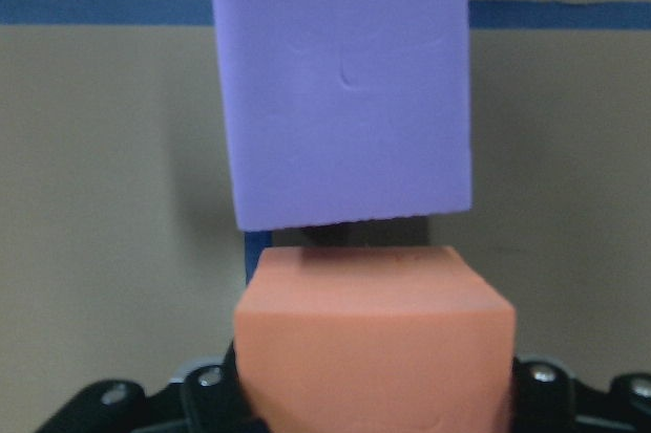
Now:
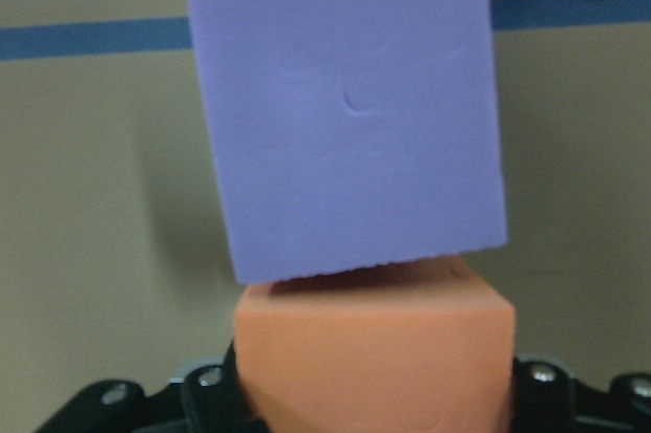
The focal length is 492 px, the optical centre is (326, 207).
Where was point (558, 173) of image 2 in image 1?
[529, 160]
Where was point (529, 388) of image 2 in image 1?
on the gripper
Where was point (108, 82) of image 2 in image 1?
[128, 51]
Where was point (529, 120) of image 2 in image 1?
[507, 110]
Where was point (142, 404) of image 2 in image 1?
on the gripper
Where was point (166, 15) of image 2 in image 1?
out of view
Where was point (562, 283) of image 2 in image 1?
[528, 259]
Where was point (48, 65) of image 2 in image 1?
[74, 32]
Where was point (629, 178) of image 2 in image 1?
[592, 168]
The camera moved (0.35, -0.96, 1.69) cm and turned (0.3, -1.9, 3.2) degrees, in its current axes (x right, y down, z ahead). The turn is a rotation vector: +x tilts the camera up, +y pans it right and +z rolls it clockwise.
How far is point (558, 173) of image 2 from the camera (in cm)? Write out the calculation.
Match in image 1: (529, 160)
Lens distortion: small
Without the rotation = (529, 160) rotated by (-0.3, 1.9, -3.2) degrees = (545, 150)
Shift in y = 150 - 173 = -23 px
Pixels from centre = 150 - 207 = -57 px
Depth = (focal length * move down - pixels from centre * move ahead) / shift = (492 * (-0.96) - (-57) * 1.69) / (-23) = (-472.32 - (-96.33)) / (-23) = -375.99 / (-23) = 16.3 cm
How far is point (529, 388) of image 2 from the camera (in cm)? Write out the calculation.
Match in image 1: it moves with the camera, so can't triangulate
Depth by eye ≈ 10.2 cm
